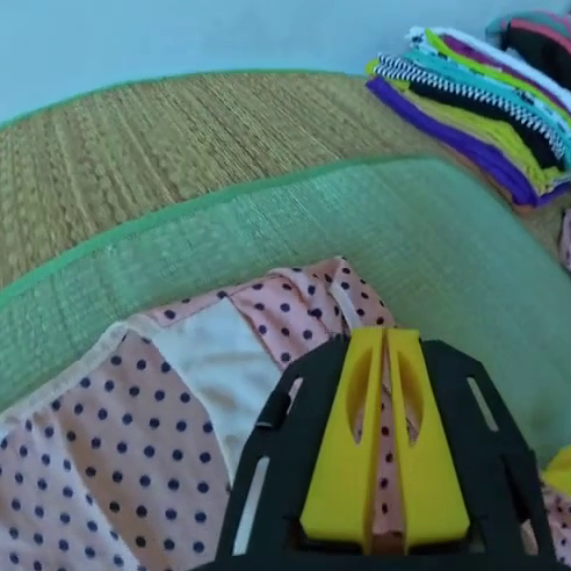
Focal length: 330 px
**Question:** farther from camera: the surface at [479, 530] than the surface at [172, 255]?
**Answer:** no

**Question:** farther from camera: the surface at [349, 360] than the surface at [497, 526]?
**Answer:** yes

**Question:** farther from camera: the surface at [131, 313] than the surface at [124, 167]?
**Answer:** no

